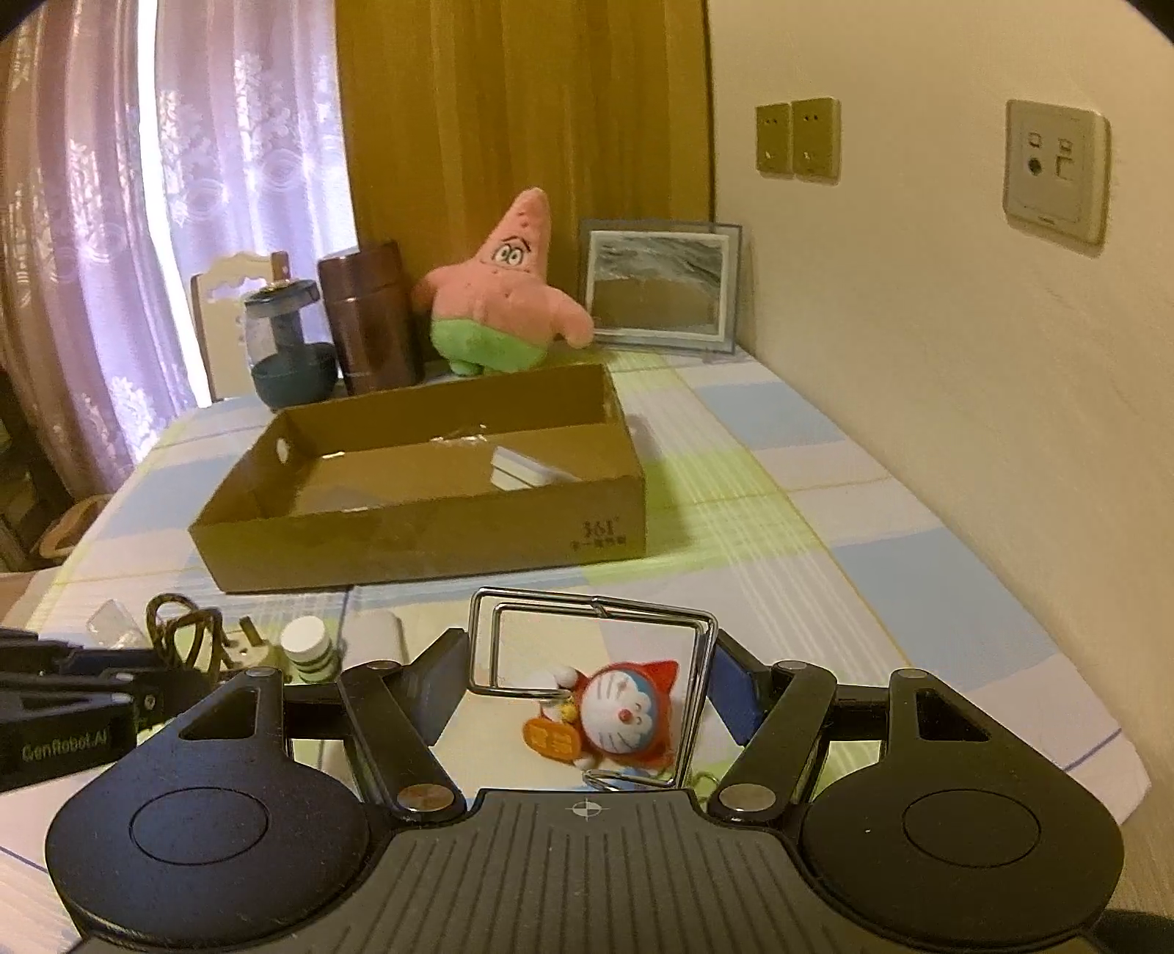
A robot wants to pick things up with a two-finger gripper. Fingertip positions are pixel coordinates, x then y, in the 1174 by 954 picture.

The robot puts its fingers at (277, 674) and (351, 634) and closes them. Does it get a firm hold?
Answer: Yes

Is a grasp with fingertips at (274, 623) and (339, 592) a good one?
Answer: No

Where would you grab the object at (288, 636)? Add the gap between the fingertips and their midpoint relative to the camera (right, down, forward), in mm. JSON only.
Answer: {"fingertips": [[280, 674], [348, 635]], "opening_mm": 52, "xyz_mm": [-168, 90, 302]}

